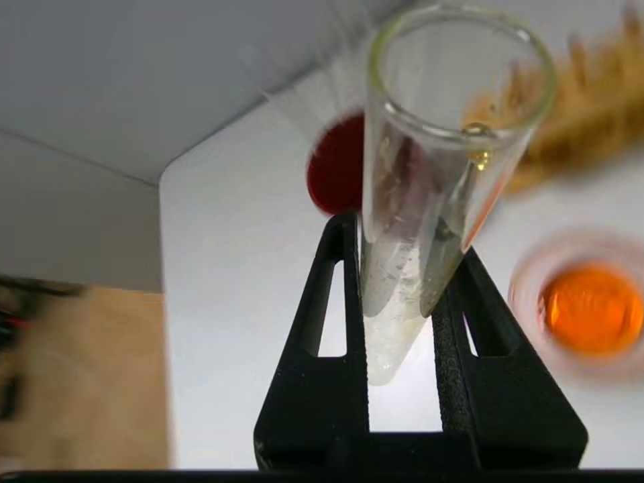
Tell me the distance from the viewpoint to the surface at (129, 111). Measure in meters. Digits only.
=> 0.483
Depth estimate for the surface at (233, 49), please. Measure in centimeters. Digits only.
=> 43.4
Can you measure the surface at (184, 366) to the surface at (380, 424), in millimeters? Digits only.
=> 237
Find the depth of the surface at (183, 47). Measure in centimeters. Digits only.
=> 42.3
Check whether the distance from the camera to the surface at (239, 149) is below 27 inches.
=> yes
